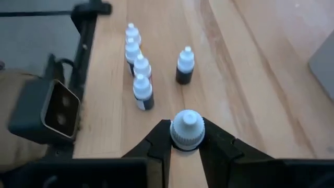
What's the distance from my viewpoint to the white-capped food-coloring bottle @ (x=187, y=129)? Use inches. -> 3.2 in.
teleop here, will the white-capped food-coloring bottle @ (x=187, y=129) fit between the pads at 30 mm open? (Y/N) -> Y.
